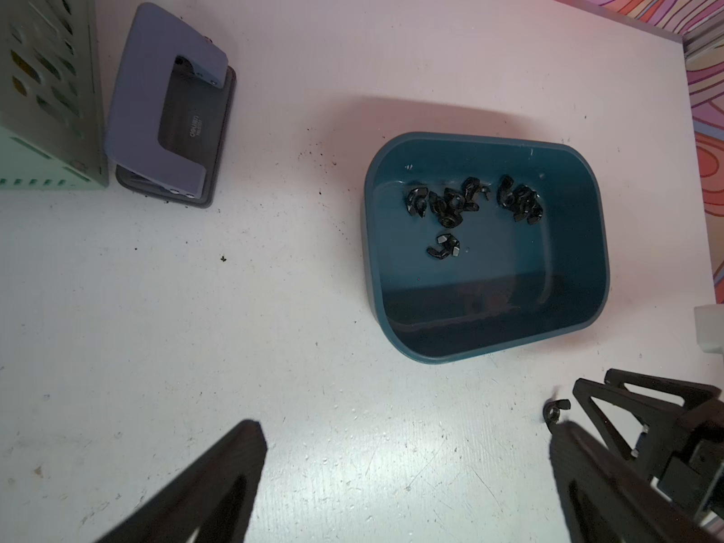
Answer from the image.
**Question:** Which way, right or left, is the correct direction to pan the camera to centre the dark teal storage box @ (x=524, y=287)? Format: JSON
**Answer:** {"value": "right"}

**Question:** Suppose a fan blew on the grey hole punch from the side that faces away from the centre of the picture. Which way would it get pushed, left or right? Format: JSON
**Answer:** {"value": "right"}

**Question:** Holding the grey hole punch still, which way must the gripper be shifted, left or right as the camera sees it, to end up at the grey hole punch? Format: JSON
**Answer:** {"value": "left"}

